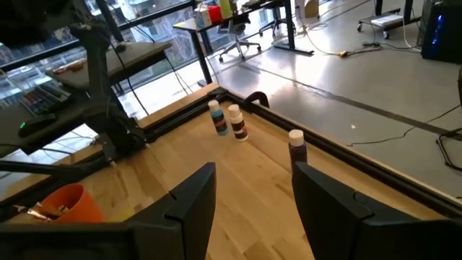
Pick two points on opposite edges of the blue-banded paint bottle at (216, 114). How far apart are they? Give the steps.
Physical span ≈ 10.5 cm
Edges: (212, 100), (224, 135)
Apparent span = √((224 − 212)² + (135 − 100)²) = 37 px
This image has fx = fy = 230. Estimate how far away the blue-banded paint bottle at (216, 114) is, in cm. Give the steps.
Distance from the camera = focal length × physical span ÷ apparent span = 230 × 10.5 ÷ 37 = 65.3 cm
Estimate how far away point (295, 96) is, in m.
2.370
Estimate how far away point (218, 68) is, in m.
3.517
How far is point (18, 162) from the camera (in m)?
0.574
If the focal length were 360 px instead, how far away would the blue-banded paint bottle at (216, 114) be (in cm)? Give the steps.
Distance from the camera = focal length × physical span ÷ apparent span = 360 × 10.5 ÷ 37 = 102.2 cm
